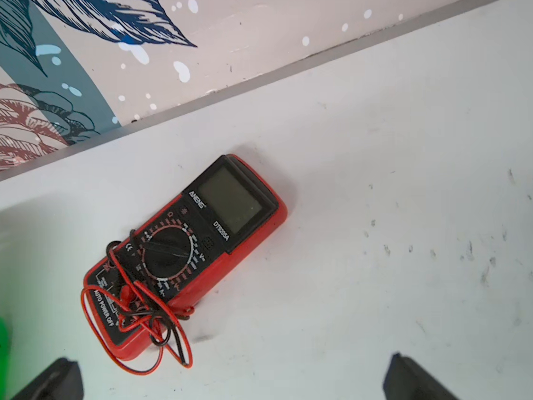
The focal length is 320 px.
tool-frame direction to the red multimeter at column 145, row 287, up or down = down
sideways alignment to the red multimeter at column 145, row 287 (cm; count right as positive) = -7.2
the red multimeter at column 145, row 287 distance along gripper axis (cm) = 13.8
